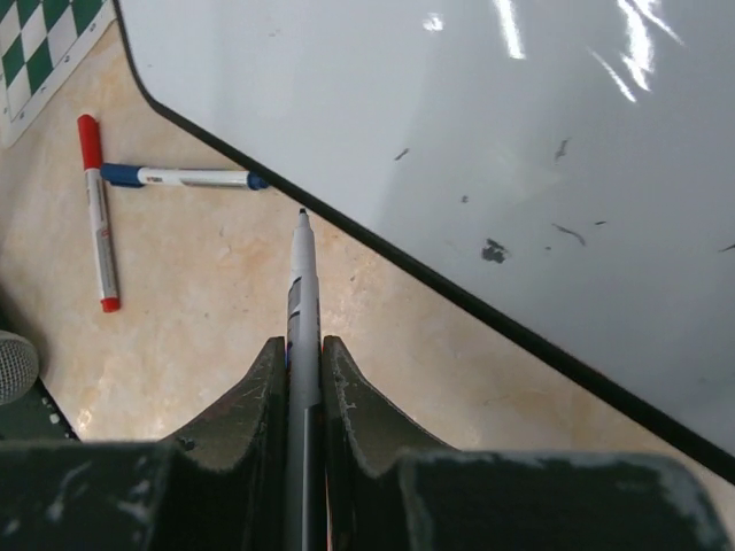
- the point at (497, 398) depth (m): 0.18
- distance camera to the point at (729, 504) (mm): 151
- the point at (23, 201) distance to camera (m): 0.38
